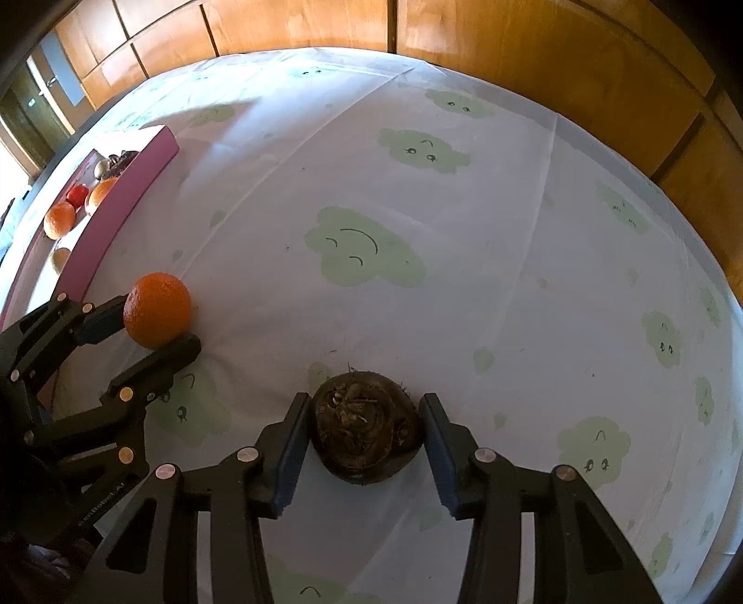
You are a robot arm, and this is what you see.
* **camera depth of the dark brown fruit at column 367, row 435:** 0.096m
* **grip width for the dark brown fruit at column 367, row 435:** 0.040m
